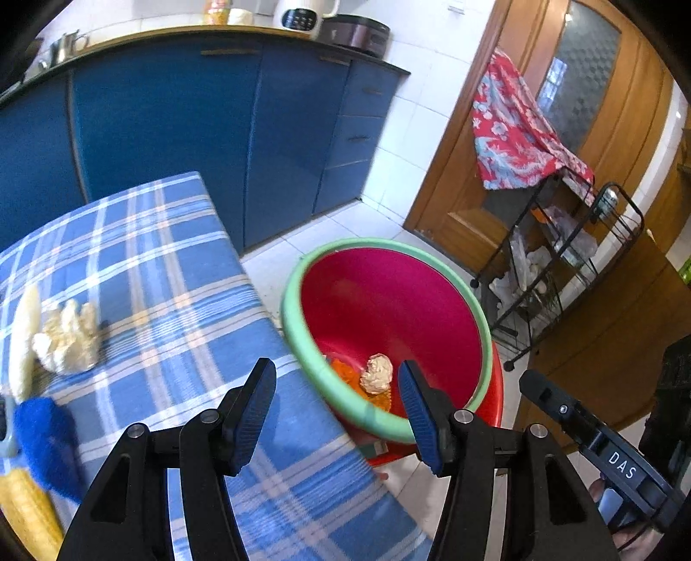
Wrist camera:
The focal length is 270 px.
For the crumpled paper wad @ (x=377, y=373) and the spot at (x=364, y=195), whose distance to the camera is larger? the spot at (x=364, y=195)
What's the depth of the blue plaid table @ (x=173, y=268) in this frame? 0.203 m
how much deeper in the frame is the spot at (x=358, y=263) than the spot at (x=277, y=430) 0.196 m
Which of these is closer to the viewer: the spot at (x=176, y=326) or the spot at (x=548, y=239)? the spot at (x=176, y=326)
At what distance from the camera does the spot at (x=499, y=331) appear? 0.931 m
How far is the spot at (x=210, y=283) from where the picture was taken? 0.204 m
